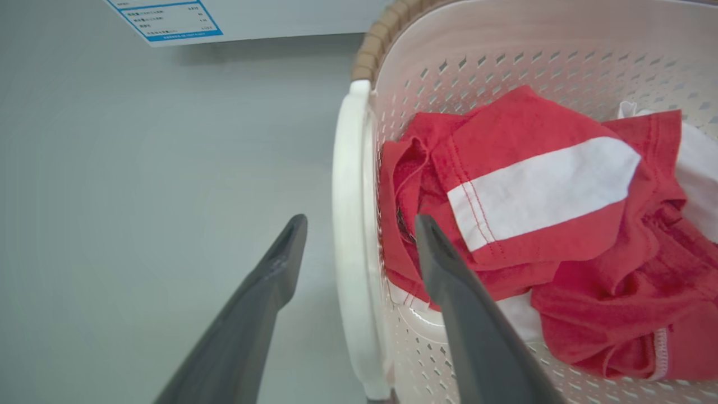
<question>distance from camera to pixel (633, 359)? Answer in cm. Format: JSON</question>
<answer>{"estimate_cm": 16.2}</answer>
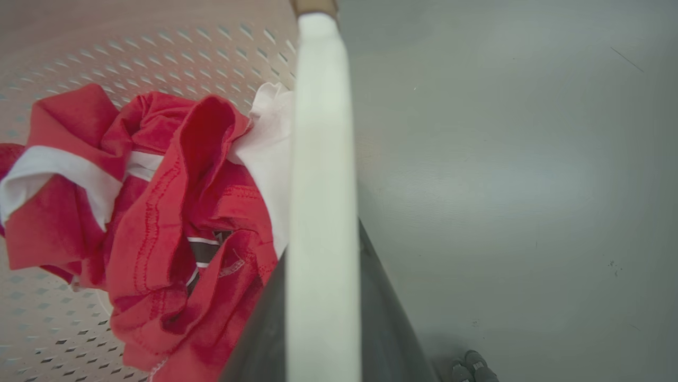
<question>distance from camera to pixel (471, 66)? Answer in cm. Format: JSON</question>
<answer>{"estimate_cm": 27.5}</answer>
